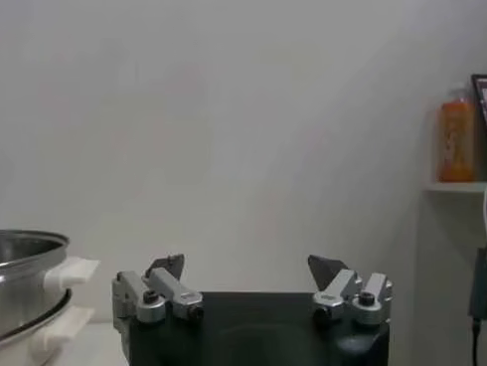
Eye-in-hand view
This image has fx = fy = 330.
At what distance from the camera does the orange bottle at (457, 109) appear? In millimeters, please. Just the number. 768
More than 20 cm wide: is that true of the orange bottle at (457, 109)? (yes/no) No.
